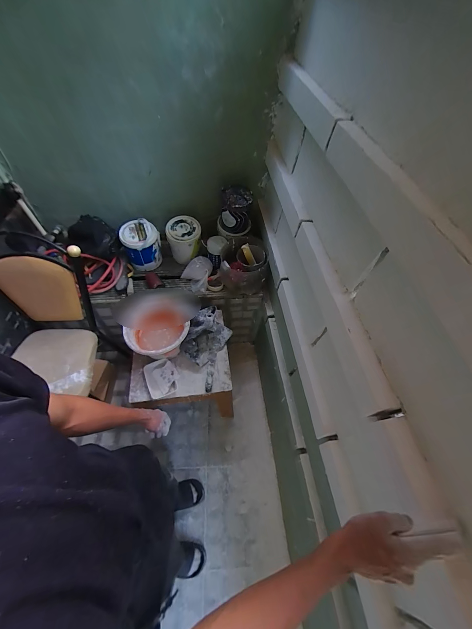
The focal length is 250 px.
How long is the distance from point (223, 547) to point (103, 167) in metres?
1.860

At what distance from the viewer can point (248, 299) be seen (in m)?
1.293

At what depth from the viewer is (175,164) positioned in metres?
1.204

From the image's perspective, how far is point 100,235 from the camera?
4.057 ft

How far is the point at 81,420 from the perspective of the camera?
1.462 ft

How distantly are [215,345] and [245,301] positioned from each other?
0.294 m

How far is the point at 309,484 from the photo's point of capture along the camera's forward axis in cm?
85.9

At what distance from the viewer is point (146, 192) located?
126.8cm

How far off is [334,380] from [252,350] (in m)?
0.949

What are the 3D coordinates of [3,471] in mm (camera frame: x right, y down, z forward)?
(-173, 117, 183)

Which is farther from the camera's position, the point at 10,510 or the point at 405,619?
the point at 405,619

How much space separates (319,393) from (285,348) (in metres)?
0.367

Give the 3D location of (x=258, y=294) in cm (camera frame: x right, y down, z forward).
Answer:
(11.5, -10.3, 127.5)

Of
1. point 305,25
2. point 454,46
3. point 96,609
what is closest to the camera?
point 96,609

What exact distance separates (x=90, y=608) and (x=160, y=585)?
0.320m

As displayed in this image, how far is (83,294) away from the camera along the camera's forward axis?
3.982ft

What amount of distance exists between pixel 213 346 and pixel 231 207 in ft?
2.087

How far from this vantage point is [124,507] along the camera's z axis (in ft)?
1.043

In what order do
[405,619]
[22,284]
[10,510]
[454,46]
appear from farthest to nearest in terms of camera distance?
[22,284], [405,619], [454,46], [10,510]

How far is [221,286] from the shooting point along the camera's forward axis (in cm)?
127.2

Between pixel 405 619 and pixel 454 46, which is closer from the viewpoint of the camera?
pixel 454 46

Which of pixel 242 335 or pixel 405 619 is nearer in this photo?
pixel 405 619

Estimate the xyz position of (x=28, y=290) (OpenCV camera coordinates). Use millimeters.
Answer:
(-812, -92, 966)
